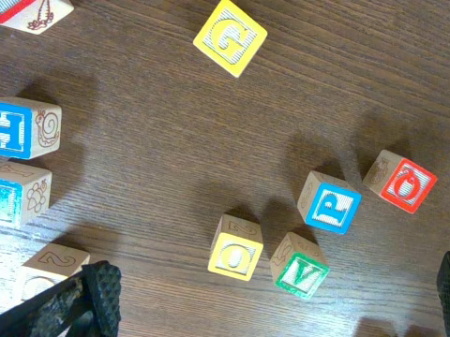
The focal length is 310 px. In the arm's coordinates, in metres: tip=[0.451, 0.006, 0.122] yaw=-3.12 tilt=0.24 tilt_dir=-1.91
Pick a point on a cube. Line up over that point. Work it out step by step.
Cube: at (230, 37)
Spot straight below the gripper: (252, 175)
Error right in the image ~ -0.013 m
Error up in the image ~ 0.087 m
Image right, in the arm's axes = (cos(yaw), sin(yaw)) = (cos(-3.12), sin(-3.12)) = (-1.000, -0.022)
Image up, in the arm's axes = (-sin(yaw), cos(yaw)) = (0.022, -1.000)
Move = error right * image right + error up * image up = -0.013 * (-1.000, -0.022) + 0.087 * (0.022, -1.000) = (0.015, -0.087) m
New position = tip + move = (0.451, 0.006) + (0.015, -0.087) = (0.466, -0.081) m
Length of the move = sqrt(0.015**2 + (-0.087)**2) = 0.088 m
Lined up to begin with (within 0.02 m)? 0.088 >= 0.02, so no
